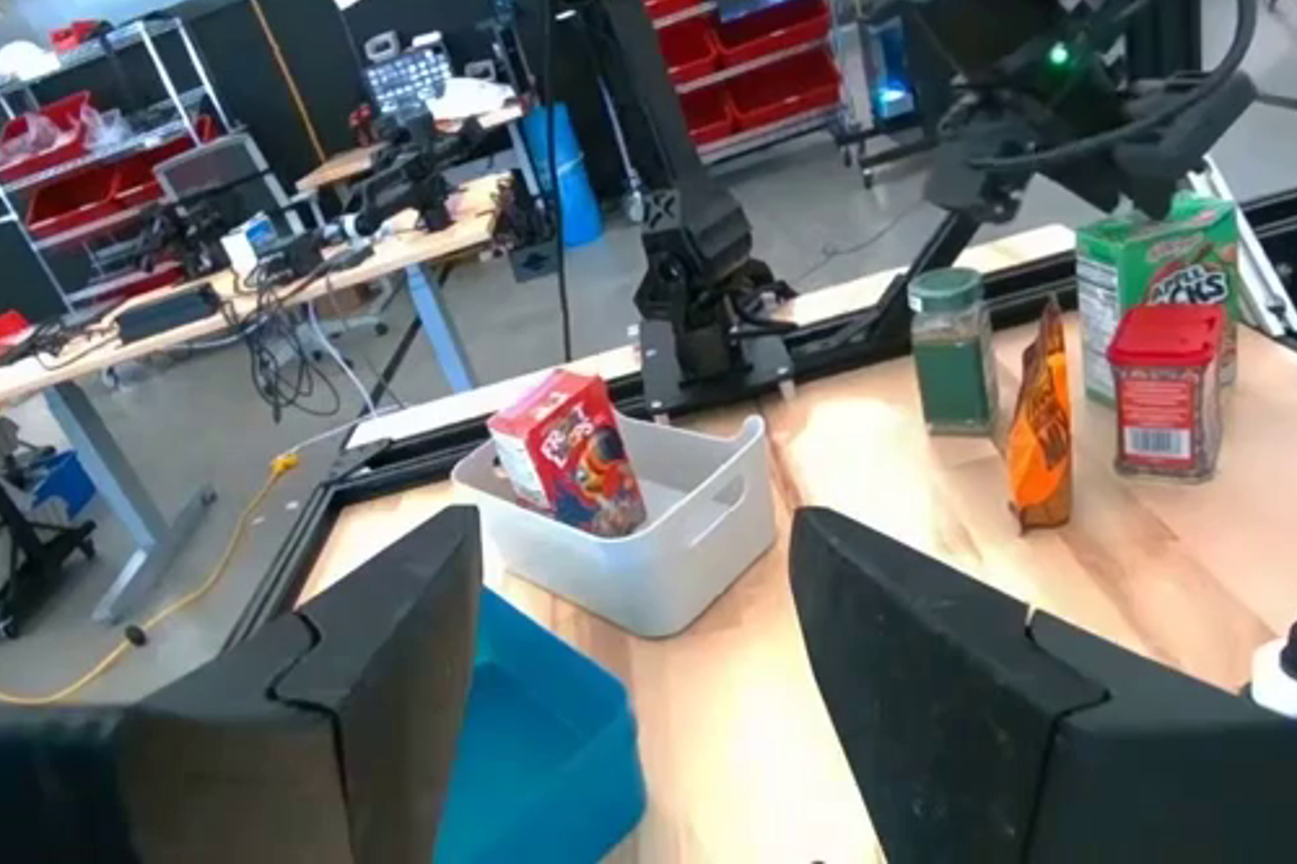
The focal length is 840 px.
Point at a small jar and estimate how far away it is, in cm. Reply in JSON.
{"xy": [948, 291], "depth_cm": 53.1}
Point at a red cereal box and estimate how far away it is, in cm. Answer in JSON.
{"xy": [553, 432], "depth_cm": 52.9}
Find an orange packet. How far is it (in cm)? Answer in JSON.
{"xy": [1038, 439], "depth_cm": 44.7}
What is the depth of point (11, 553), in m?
2.738
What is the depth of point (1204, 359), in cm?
43.2
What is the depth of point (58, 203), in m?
4.462
